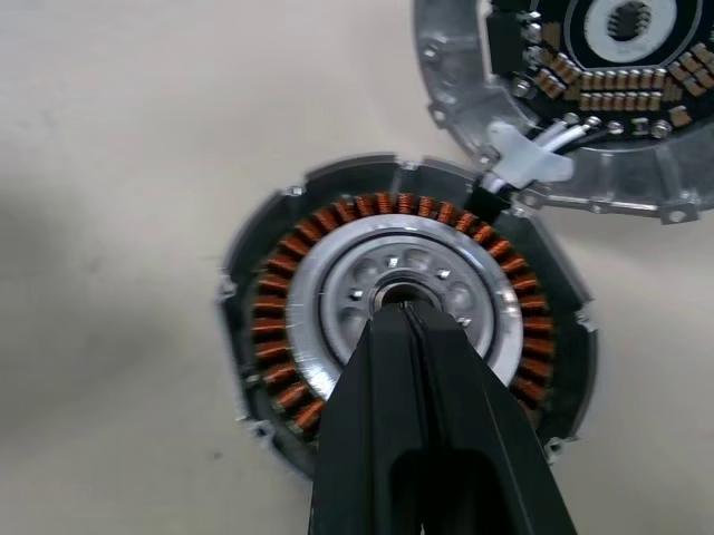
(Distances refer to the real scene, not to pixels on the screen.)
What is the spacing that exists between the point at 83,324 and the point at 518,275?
121 millimetres

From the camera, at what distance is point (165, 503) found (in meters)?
0.10

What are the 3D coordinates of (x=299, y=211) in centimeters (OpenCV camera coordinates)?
(-1.4, -1.6, 12.1)

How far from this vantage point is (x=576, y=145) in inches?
4.21

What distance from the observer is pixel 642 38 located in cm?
9.0

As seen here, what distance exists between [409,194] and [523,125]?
3.6 centimetres

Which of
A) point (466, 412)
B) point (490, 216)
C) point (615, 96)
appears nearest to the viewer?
point (466, 412)

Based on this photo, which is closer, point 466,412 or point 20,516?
point 466,412

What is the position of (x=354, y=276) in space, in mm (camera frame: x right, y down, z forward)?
(1, 2, 112)

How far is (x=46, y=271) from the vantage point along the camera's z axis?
12.9 cm

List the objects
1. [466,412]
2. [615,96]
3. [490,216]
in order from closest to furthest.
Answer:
[466,412]
[615,96]
[490,216]

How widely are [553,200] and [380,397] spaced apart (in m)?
0.08

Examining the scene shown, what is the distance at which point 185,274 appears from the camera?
13.3 centimetres

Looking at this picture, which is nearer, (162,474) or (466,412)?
(466,412)

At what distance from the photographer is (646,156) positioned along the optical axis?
0.331ft

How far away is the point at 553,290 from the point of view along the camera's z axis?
11.7 centimetres

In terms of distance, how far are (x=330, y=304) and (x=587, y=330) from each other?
6.3 cm

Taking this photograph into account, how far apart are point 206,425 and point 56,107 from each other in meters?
0.13

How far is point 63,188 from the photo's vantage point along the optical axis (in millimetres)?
143

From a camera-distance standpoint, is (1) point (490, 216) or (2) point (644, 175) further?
(1) point (490, 216)

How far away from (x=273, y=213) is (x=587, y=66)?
81 mm

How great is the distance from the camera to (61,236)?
0.443 feet

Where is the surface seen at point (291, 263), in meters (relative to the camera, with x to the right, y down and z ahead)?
(-0.015, -0.001, 0.114)
